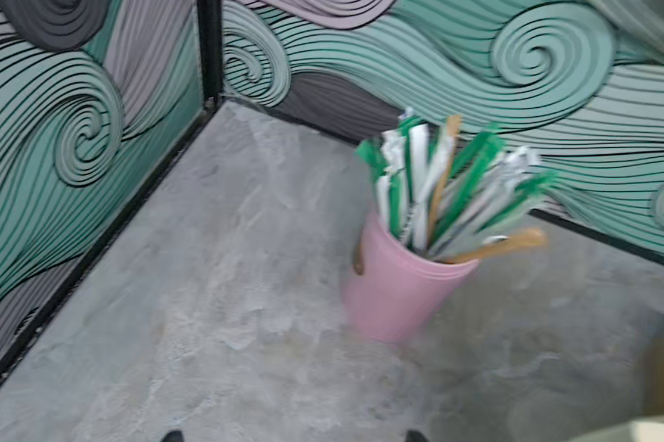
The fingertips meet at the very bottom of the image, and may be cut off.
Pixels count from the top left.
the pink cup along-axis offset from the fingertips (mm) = 237
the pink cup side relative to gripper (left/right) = right
